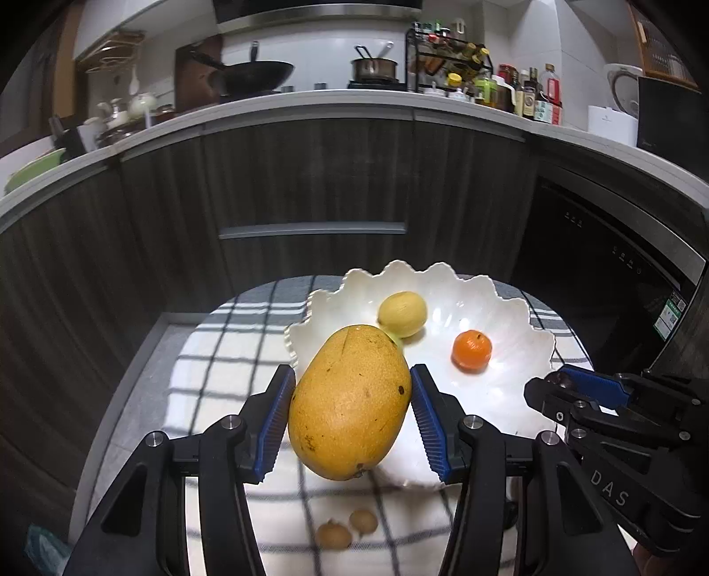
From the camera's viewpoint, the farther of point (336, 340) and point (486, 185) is point (486, 185).
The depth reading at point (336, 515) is 0.175 meters.
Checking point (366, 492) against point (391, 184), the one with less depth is point (366, 492).
